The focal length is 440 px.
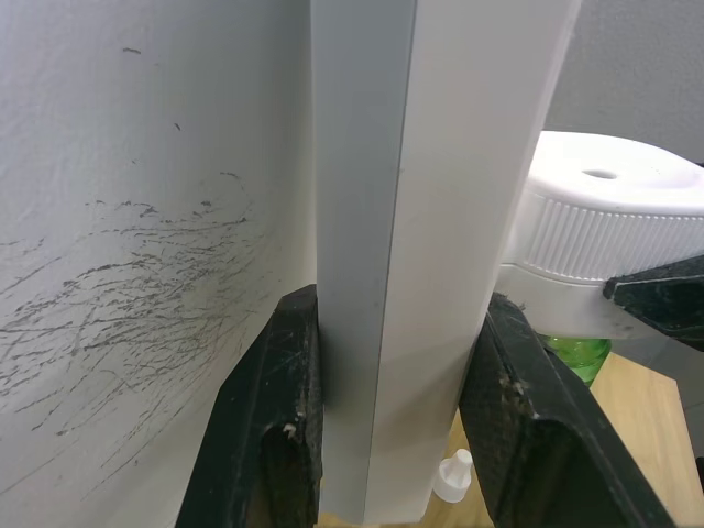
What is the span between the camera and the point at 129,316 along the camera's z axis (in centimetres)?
9.6

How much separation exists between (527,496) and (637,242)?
0.06m

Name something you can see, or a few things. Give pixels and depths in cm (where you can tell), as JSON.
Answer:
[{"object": "heater", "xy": [609, 219], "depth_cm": 9.2}, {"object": "white cap", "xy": [451, 477]}]

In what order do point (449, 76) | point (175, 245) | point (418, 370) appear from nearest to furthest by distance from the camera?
point (449, 76), point (418, 370), point (175, 245)

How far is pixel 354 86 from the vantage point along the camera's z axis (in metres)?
0.05

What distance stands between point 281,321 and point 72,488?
0.07 m

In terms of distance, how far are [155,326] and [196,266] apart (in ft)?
0.06

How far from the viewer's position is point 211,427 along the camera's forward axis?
61 millimetres

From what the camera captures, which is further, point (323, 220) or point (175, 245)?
point (175, 245)

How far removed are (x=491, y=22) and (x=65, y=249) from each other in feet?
0.25

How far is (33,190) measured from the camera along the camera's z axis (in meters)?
0.07

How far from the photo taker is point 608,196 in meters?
0.09

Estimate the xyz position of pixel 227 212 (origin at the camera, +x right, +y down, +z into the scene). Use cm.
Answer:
(-3.1, -1.2, 11.1)

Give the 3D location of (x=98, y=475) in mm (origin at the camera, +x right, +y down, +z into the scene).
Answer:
(-61, 53, 105)

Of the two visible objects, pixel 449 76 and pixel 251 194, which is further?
pixel 251 194

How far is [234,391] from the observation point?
0.208 feet

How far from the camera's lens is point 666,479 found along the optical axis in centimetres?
37.4

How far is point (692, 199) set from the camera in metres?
0.10
